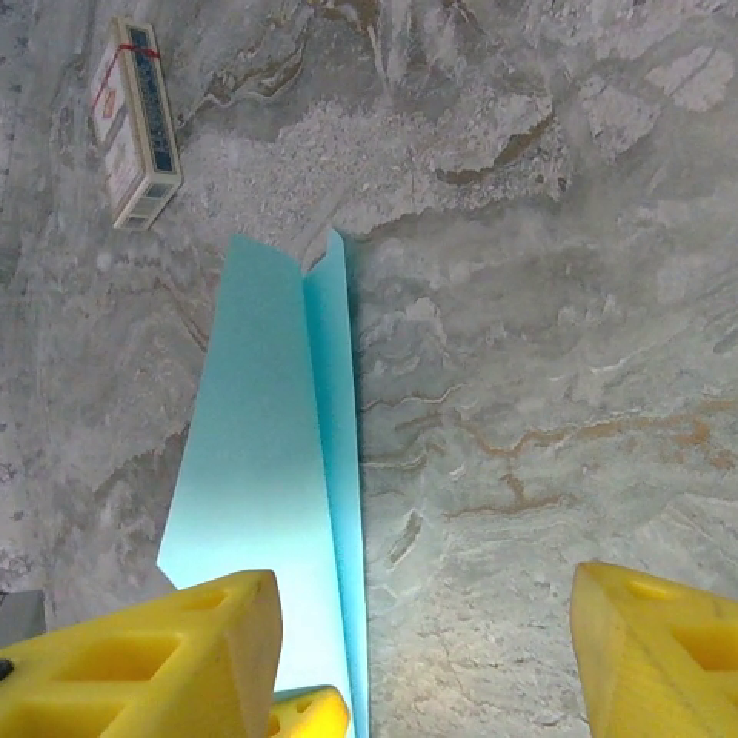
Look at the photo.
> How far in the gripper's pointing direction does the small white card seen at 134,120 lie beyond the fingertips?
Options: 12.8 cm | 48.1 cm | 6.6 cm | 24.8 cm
24.8 cm
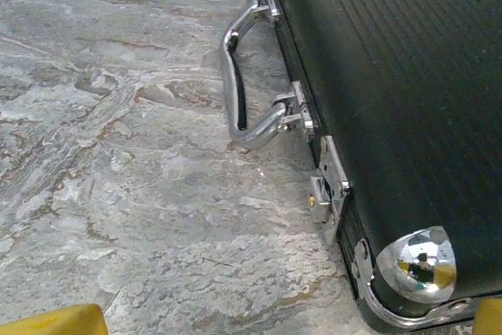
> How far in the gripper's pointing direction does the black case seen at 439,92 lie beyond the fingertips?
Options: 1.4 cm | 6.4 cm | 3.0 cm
6.4 cm
